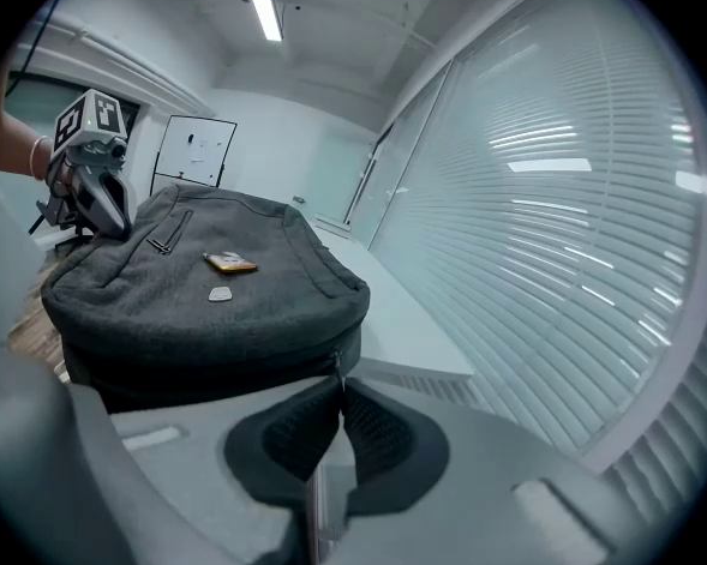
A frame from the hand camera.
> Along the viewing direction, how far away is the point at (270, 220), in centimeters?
Maybe 35.2 cm.
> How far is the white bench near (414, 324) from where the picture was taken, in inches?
13.2 in from the camera.
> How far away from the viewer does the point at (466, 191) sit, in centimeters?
I'd say 45.5 cm.
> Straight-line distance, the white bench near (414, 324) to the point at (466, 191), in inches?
I'd say 16.6 in.
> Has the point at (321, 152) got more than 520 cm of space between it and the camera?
Nope
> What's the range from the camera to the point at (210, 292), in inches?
I'd say 5.2 in.
